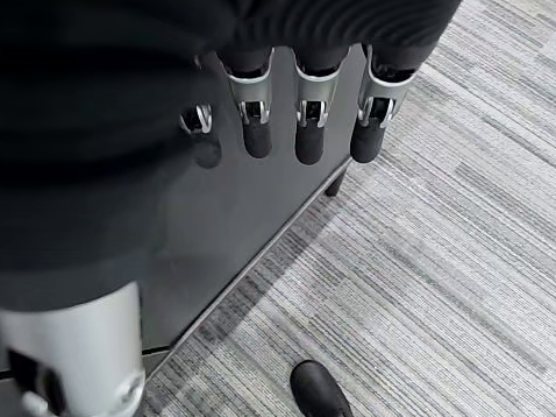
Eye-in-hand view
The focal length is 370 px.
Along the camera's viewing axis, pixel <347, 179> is 0.704 m out.
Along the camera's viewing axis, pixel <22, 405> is 0.219 m out.
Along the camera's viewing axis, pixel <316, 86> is 0.136 m out.
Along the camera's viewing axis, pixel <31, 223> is 0.058 m out.
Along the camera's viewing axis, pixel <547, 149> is 0.706 m out.
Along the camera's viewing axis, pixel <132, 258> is 0.073 m out.
